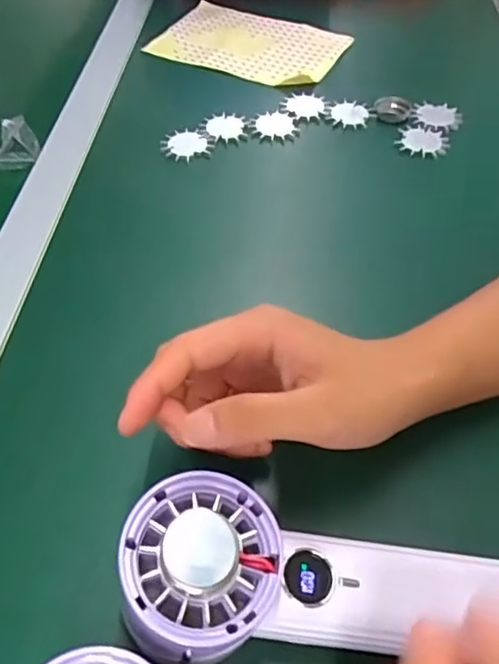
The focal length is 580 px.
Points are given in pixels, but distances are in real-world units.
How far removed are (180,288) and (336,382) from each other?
336 millimetres

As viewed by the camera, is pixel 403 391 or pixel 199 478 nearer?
pixel 199 478

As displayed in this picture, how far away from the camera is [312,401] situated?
253mm

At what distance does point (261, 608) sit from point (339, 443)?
0.08 meters

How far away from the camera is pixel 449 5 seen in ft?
2.28

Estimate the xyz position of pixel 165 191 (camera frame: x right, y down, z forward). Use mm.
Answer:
(-75, -127, 510)

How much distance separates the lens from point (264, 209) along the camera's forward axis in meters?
0.52

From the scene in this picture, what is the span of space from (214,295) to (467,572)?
0.37m

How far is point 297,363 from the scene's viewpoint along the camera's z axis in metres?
0.27

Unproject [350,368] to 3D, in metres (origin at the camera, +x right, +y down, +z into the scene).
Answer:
(0.046, 0.016, 0.266)

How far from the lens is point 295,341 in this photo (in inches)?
10.46

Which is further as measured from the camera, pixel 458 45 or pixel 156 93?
pixel 458 45

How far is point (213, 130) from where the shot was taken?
491 millimetres

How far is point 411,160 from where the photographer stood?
477 mm

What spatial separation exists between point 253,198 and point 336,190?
7.4 centimetres

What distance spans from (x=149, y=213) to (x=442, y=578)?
1.258ft

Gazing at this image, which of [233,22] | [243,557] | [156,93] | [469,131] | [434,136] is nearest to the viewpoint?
[243,557]

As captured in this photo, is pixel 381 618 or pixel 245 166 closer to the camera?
pixel 381 618

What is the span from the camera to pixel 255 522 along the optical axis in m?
0.24

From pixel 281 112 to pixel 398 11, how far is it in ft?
1.03

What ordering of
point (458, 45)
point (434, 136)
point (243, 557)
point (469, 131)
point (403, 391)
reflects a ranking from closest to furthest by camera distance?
point (243, 557) < point (403, 391) < point (434, 136) < point (458, 45) < point (469, 131)

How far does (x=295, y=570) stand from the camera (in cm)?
24.4

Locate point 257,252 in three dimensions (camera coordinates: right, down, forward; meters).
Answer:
(0.007, -0.077, 0.548)
